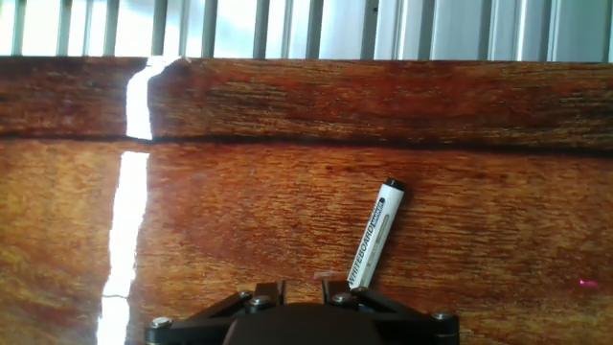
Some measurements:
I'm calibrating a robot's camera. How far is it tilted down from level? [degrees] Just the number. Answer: 82
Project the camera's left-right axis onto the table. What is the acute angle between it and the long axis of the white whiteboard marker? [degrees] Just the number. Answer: 69
